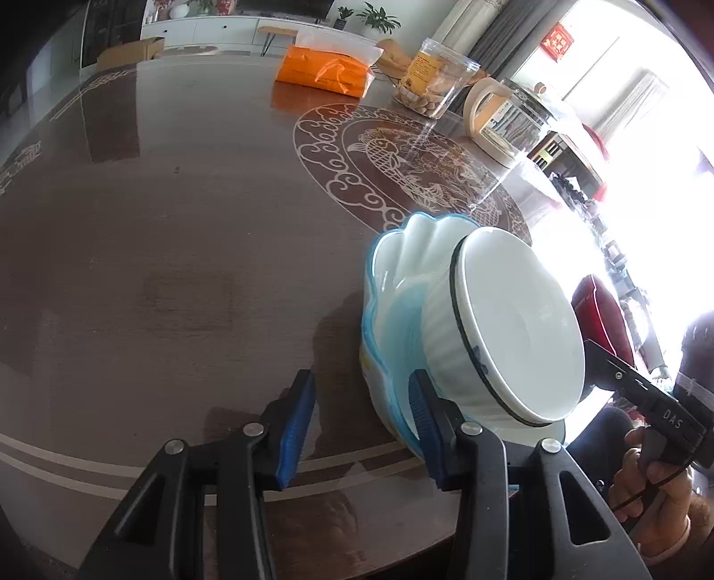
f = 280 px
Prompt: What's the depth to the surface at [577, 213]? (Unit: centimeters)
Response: I'd say 81.7 centimeters.

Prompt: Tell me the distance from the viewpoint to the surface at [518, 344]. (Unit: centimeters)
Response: The surface at [518, 344] sits about 15.0 centimeters away.

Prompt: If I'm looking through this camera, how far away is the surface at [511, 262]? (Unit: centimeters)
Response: 15.6 centimeters from the camera.

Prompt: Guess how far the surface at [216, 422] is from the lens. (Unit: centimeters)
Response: That's 11.5 centimeters.

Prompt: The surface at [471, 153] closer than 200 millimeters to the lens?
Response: No.

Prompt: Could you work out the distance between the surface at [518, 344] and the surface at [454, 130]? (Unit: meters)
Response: I get 0.503 meters.

